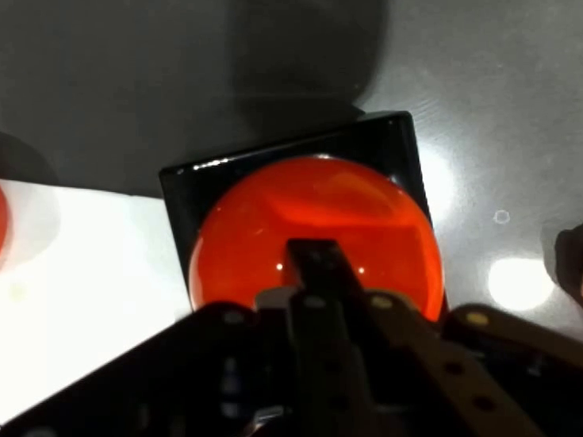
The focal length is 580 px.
1. The surface at [101, 20] vs the orange button at [307, 203]: how much deeper into the scene is the first? A rough figure will do. Tell me briefly.
Approximately 0.08 meters.
2. For this image, determine the depth of the surface at [407, 222]. A rough figure will do. Tell me briefly.
0.20 meters, roughly.
3. Between the surface at [238, 373] and the surface at [257, 283], which is nearer the lens? Tell me briefly.
The surface at [238, 373] is closest.
